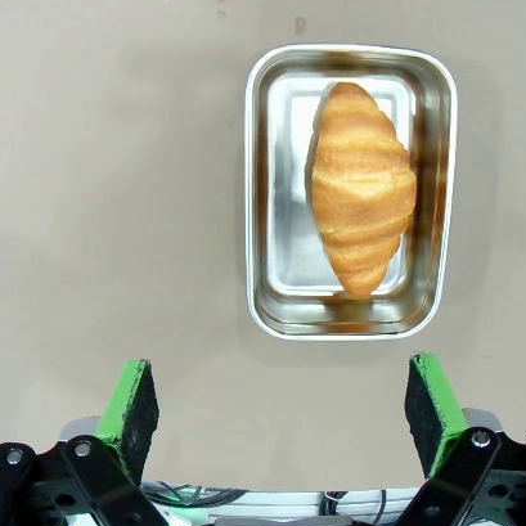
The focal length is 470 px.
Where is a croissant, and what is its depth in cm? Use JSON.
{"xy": [362, 175], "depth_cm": 28.0}
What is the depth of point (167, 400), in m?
0.380
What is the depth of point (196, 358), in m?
0.367
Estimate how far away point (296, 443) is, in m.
0.390
